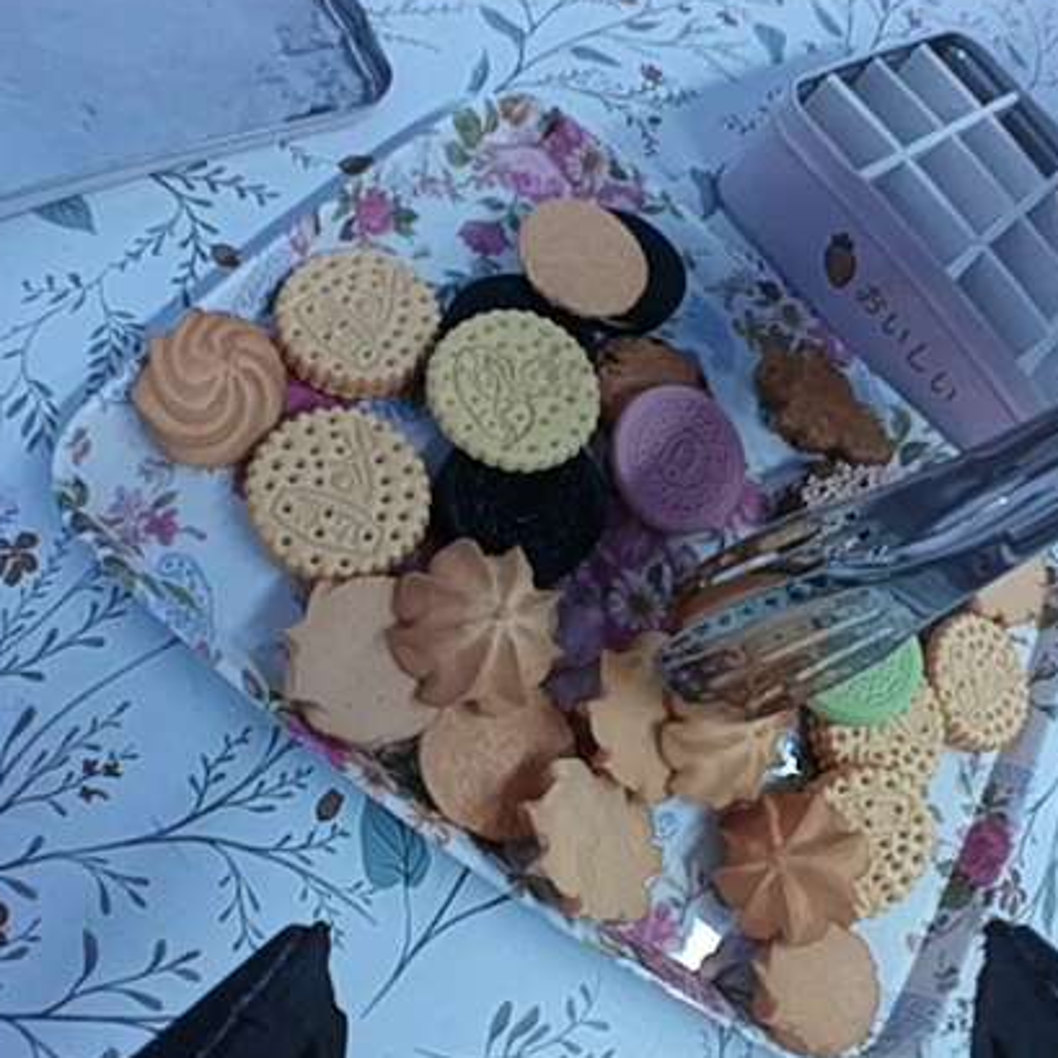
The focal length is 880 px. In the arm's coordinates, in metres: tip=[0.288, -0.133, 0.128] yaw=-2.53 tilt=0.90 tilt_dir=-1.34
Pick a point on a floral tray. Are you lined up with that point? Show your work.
Floral tray: at (441, 197)
Where the gripper would land if lowered straight down: (440, 909)
Gap right in the picture ≈ -0.019 m
Gap up in the picture ≈ 0.213 m
Picture right, in the arm's axes = (cos(yaw), sin(yaw)) = (cos(-2.53), sin(-2.53)) = (-0.819, -0.574)
Picture up, in the arm's axes = (-sin(yaw), cos(yaw)) = (0.574, -0.819)
Move = gap right × picture right + gap up × picture up = -0.019 × (-0.819, -0.574) + 0.213 × (0.574, -0.819) = (0.138, -0.164) m
Goal = tip + move = (0.288, -0.133) + (0.138, -0.164) = (0.426, -0.297) m
Distance to move = √(0.138² + (-0.164)²) = 0.214 m
Lined up (within 0.02 m)? 0.214 ≥ 0.02, so no
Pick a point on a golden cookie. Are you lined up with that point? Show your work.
Golden cookie: at (337, 487)
Where the gripper would land if lowered straight down: (440, 909)
Gap right in the picture ≈ -0.036 m
Gap up in the picture ≈ 0.102 m
Picture right, in the arm's axes = (cos(yaw), sin(yaw)) = (cos(-2.53), sin(-2.53)) = (-0.819, -0.574)
Picture up, in the arm's axes = (-sin(yaw), cos(yaw)) = (0.574, -0.819)
Move = gap right × picture right + gap up × picture up = -0.036 × (-0.819, -0.574) + 0.102 × (0.574, -0.819) = (0.088, -0.063) m
Goal = tip + move = (0.288, -0.133) + (0.088, -0.063) = (0.376, -0.196) m
Distance to move = √(0.088² + (-0.063)²) = 0.108 m
Lined up (within 0.02 m)? 0.108 ≥ 0.02, so no
